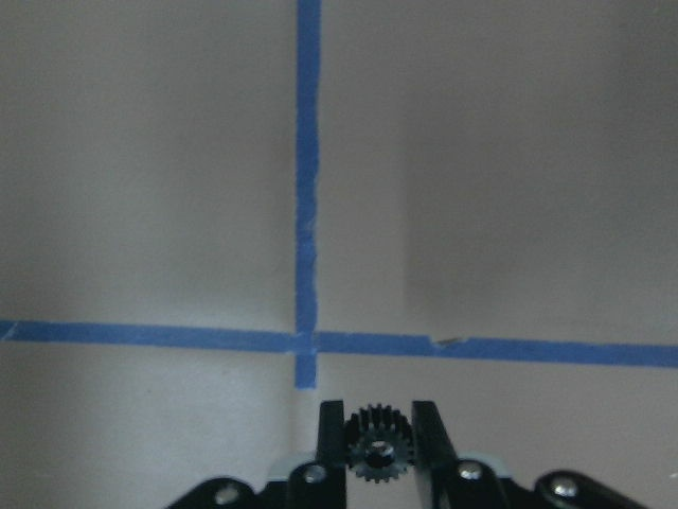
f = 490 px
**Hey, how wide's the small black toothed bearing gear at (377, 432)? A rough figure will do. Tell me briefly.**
17mm or so.

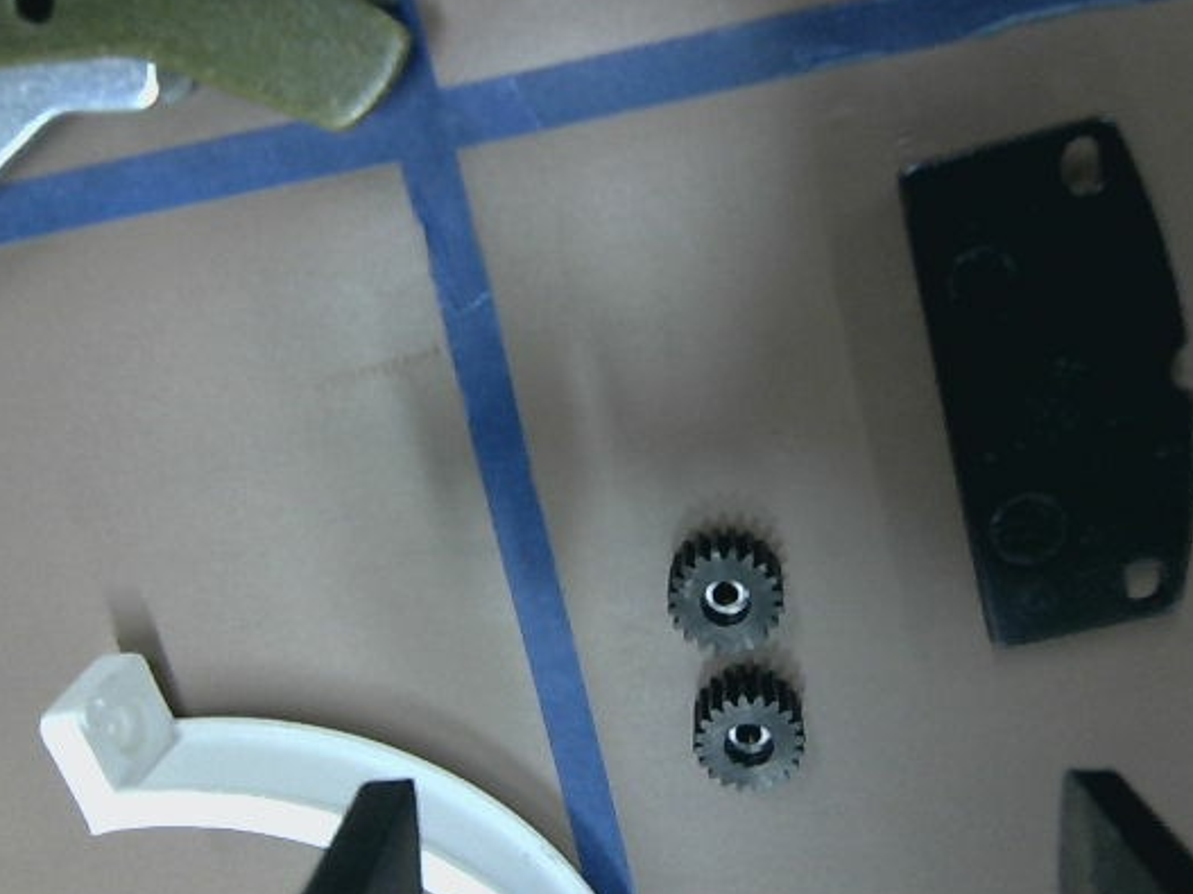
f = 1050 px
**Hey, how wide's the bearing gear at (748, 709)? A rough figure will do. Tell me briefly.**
21mm or so.

